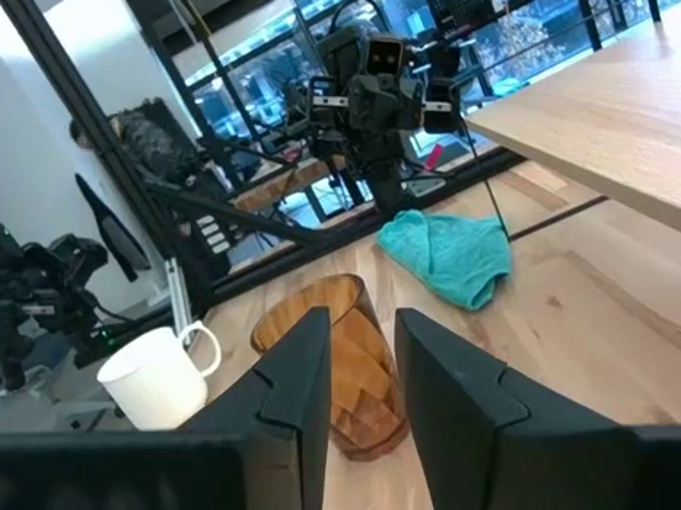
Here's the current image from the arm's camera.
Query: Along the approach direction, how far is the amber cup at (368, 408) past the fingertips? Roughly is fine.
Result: 165 mm
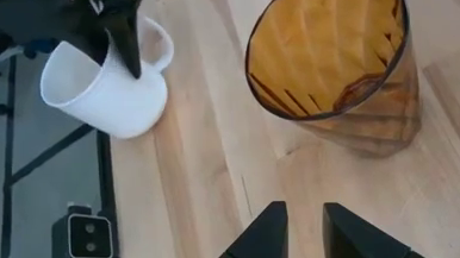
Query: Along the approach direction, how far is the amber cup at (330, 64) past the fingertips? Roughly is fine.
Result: 183 mm
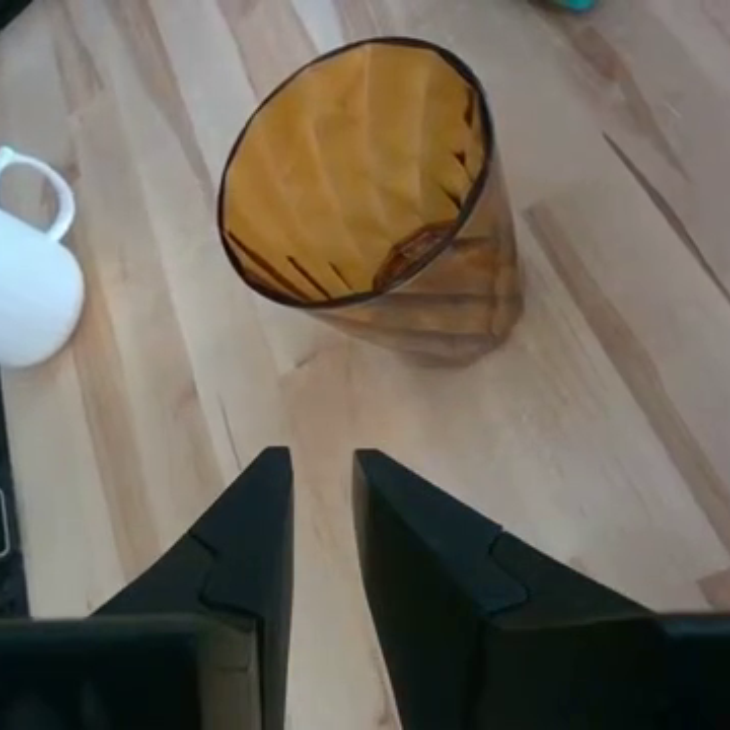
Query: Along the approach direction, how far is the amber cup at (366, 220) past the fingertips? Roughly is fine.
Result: 188 mm
